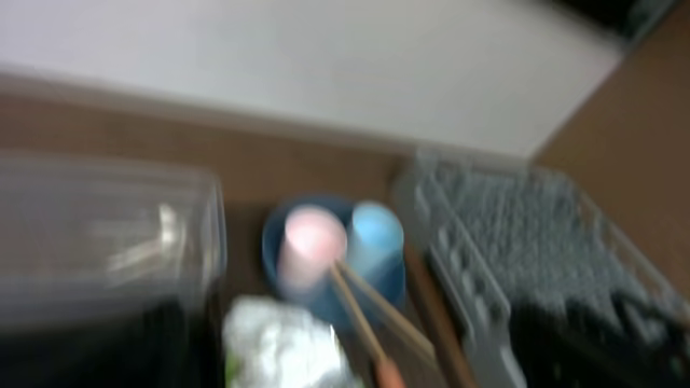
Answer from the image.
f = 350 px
Operator: Is moving the gripper left a move toward the blue plate @ (325,306)?
Options: No | Yes
Robot: Yes
Operator: In the frame, are the gripper jaws left or right of the pink cup @ (315,240)?
Options: left | right
Robot: right
Operator: Should a helper move the light blue cup @ (374,230) left or right, as seen here, to put it in line with the gripper?
Options: right | left
Robot: left
Operator: In image coordinates, must the light blue cup @ (374,230) move up or down to reach the blue plate @ (325,306)?
Options: down | up
Robot: down
Operator: For moving the blue plate @ (325,306) to the pink cup @ (315,240), state the direction in the image: up or down.
Options: down | up
Robot: up
Operator: Does a forward move of 200 millimetres leave the gripper's fingertips short of the light blue cup @ (374,230)?
Options: No | Yes
Robot: Yes
